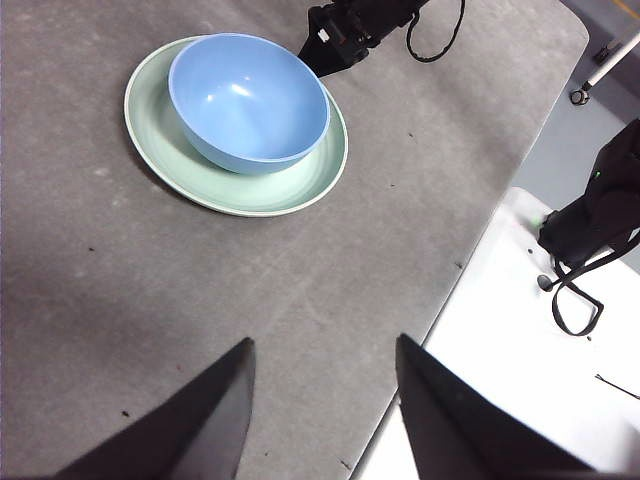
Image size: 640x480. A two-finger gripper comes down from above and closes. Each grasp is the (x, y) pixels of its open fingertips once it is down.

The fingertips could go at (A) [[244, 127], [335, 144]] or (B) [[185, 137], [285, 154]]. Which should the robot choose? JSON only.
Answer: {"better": "A", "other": "too_narrow"}

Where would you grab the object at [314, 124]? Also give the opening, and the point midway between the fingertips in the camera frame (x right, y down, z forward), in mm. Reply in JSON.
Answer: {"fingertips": [[245, 114], [334, 141]], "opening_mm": 87, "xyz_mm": [-34, -105, 427]}

